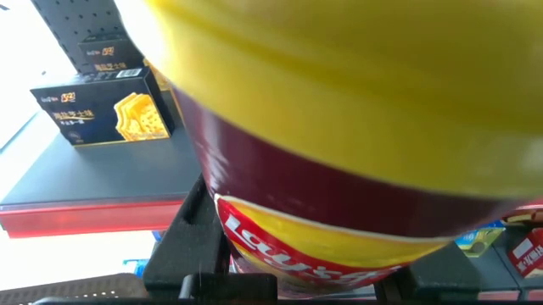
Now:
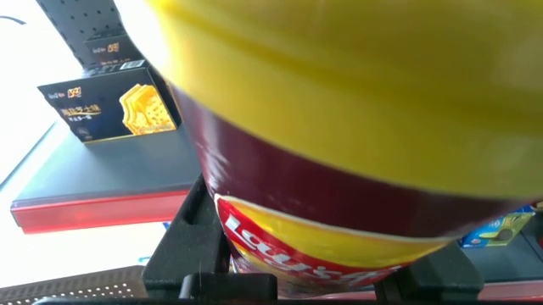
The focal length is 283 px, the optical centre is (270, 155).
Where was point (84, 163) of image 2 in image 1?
[74, 167]
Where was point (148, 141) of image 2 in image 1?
[141, 148]
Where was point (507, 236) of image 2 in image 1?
[480, 249]
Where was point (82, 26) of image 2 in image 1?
[77, 27]
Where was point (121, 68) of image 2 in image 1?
[118, 76]
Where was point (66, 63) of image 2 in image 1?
[57, 63]
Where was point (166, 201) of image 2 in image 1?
[158, 210]
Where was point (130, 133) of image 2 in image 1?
[122, 139]
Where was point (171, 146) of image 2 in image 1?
[164, 153]
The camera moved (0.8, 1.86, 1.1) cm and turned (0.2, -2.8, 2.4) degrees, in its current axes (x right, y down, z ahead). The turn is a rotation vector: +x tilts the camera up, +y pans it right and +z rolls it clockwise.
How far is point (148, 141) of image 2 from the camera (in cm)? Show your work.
Match in image 1: (141, 148)
Lens distortion: small
Without the rotation = (141, 148) rotated by (-0.2, 2.8, -2.4) degrees = (157, 154)
Disparity in y = 154 − 141 = 13 px
Pixels from centre = 154 − 155 = -1 px
Depth = (focal length × move down − pixels from centre × move ahead) ÷ disparity = (283 × 1.86 − (-1) × 1.1) ÷ 13 = (526.38 − (-1.1)) ÷ 13 = 527.48 ÷ 13 = 40.6 cm
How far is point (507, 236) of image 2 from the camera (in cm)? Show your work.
Match in image 1: (480, 249)
Lens distortion: small
Without the rotation = (480, 249) rotated by (-0.2, 2.8, -2.4) degrees = (507, 244)
Disparity in y = 244 − 236 = 8 px, too small to triangulate
Depth ≈ 56.8 cm
